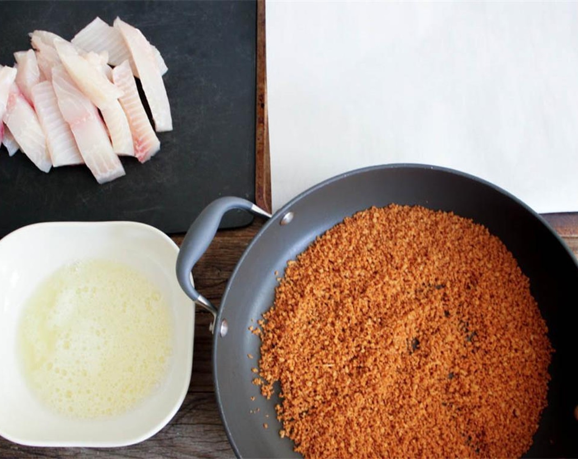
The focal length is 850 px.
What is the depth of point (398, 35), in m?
0.830
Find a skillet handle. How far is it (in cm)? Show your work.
Position in the image: (202, 242)
Edge pixels: (184, 292), (228, 196)
Apparent size = √((228 − 184)² + (292 − 196)²) = 106 px
Real size ≈ 7.9 cm
Depth = focal length × real size ÷ apparent size = 850 × 7.9 ÷ 106 = 63.3 cm
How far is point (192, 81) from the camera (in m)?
0.805
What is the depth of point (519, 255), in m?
0.719
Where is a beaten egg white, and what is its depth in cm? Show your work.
Position in the image: (95, 339)
Edge pixels: (51, 409), (138, 272)
Apparent size = √((138 − 51)² + (409 − 272)²) = 162 px
Real size ≈ 13.5 cm
Depth = focal length × real size ÷ apparent size = 850 × 13.5 ÷ 162 = 70.8 cm
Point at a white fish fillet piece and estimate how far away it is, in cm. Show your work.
Position in the image: (86, 128)
Edge pixels: (54, 67), (113, 179)
Apparent size = √((113 − 54)² + (179 − 67)²) = 127 px
Real size ≈ 11.4 cm
Depth = focal length × real size ÷ apparent size = 850 × 11.4 ÷ 127 = 76.3 cm
